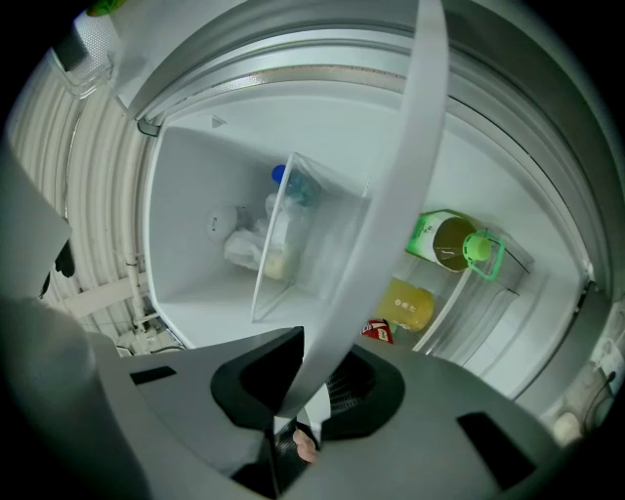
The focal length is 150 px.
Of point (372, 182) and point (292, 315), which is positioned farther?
point (292, 315)

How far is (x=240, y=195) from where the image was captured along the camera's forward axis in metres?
0.424

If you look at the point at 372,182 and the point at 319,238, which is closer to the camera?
the point at 372,182

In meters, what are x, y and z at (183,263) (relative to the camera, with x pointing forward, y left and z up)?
(0.317, 0.346, -0.030)

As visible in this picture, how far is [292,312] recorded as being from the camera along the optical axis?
1.493ft

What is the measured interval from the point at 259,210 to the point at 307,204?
0.201 metres

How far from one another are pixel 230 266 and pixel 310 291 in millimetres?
327

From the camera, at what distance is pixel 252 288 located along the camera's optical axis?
492mm

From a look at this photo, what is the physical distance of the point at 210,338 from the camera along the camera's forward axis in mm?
263

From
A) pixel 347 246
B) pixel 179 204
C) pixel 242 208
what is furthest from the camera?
pixel 347 246

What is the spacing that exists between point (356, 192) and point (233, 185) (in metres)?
0.363

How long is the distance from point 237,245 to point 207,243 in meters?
0.090

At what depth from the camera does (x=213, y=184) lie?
1.048ft

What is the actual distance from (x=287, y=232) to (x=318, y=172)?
6.57 inches

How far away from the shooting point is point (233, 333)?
30.2 cm

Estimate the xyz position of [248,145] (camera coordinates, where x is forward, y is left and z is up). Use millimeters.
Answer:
(242, 128, 213)

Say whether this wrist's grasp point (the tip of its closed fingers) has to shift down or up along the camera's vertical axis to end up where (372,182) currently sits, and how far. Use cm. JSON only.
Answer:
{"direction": "up", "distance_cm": 19.5}

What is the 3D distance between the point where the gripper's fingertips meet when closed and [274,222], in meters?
0.221

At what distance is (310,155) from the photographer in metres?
0.239

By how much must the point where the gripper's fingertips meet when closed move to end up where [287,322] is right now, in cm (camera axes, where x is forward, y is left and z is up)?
(29.6, 6.7, -15.4)

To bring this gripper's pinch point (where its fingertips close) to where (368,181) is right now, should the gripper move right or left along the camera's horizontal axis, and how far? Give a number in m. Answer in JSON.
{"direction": "right", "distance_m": 0.122}

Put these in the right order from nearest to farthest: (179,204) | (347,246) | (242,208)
(179,204), (242,208), (347,246)

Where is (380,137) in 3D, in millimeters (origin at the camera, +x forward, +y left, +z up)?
(125, -72, 122)

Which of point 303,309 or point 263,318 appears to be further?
point 303,309

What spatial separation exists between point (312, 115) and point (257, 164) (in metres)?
0.323

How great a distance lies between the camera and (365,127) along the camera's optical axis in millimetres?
118

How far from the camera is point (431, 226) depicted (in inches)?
7.98
